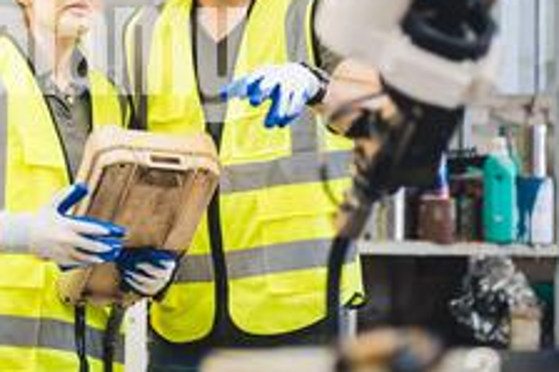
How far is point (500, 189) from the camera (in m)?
3.553
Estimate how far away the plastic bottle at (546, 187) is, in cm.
358.6
